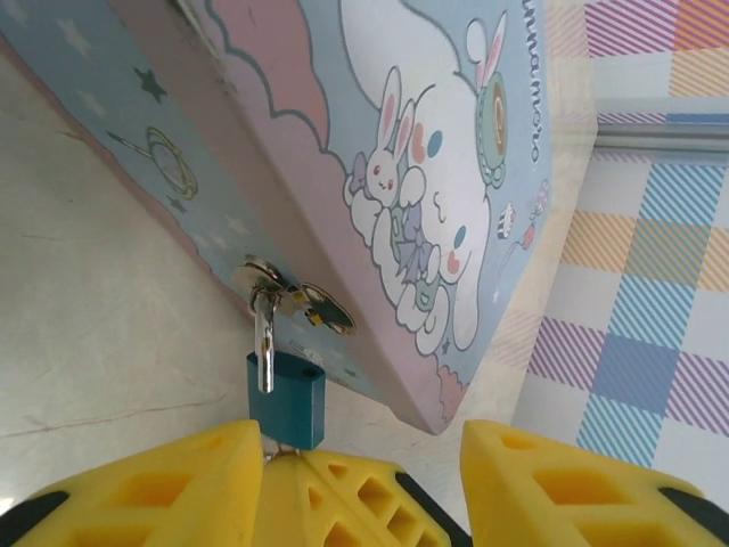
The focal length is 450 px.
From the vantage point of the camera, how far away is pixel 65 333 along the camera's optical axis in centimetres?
12.2

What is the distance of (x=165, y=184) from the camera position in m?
0.107

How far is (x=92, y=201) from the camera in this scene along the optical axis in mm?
120

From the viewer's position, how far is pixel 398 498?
14.0 cm

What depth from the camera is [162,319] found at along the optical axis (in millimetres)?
145

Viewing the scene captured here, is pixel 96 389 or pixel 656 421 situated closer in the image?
pixel 96 389

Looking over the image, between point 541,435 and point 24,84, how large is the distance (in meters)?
0.687

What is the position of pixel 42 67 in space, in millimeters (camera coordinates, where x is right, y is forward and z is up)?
(-67, 94, 44)

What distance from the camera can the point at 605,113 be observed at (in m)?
0.657

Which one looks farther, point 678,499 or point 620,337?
point 620,337

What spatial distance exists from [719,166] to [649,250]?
14.6 centimetres

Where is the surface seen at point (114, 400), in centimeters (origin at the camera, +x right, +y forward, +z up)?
(-7.5, 13.7, -3.9)

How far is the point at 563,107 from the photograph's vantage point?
47.3 centimetres

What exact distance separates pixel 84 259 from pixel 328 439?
161mm

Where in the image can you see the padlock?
(286,399)

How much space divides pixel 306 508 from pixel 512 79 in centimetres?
14.2

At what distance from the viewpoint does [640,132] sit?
65.4cm

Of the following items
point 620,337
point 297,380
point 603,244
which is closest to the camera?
point 297,380
